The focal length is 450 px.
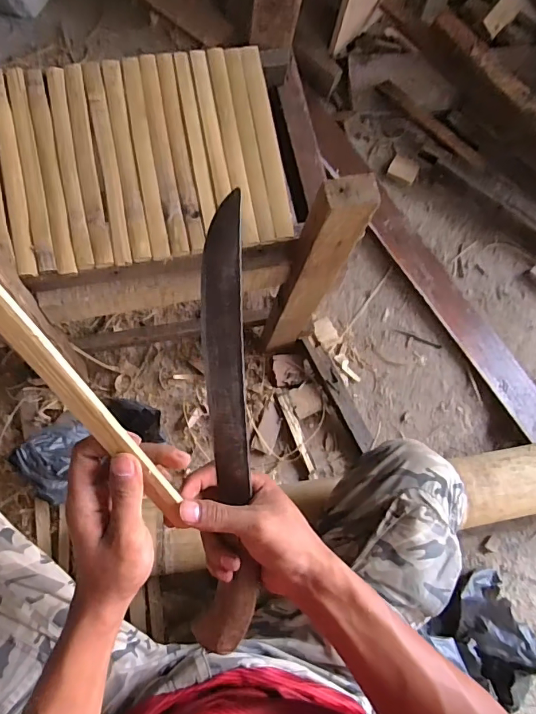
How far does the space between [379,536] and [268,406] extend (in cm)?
36.2

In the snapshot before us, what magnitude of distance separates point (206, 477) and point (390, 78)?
1032 millimetres

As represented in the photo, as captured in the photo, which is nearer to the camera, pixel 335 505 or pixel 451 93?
pixel 335 505

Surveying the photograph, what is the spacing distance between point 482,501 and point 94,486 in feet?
2.144

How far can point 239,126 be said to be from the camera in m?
0.645

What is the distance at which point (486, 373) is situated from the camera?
3.072ft

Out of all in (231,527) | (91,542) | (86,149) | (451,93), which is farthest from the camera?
(451,93)

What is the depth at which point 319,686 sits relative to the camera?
442 millimetres

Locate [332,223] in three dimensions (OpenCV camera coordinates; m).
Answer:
(0.064, -0.132, 0.527)

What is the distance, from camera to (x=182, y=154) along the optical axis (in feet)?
2.046

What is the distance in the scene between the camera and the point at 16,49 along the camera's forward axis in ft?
3.434

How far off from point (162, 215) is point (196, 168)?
0.078 metres

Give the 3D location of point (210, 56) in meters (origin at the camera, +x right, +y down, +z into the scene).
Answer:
(-0.082, -0.377, 0.675)

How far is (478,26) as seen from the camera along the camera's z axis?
115.3 cm

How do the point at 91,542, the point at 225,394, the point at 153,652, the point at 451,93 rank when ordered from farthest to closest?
1. the point at 451,93
2. the point at 153,652
3. the point at 225,394
4. the point at 91,542

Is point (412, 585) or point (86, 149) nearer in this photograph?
point (412, 585)

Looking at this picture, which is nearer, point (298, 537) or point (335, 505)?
point (298, 537)

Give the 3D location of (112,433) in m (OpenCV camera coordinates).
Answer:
(-0.104, 0.053, 0.287)

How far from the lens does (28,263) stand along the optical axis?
54.2 centimetres

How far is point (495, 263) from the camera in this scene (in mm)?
1032

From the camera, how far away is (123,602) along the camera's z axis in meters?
0.295

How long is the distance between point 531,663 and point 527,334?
616mm

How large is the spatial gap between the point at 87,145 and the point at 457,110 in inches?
33.10
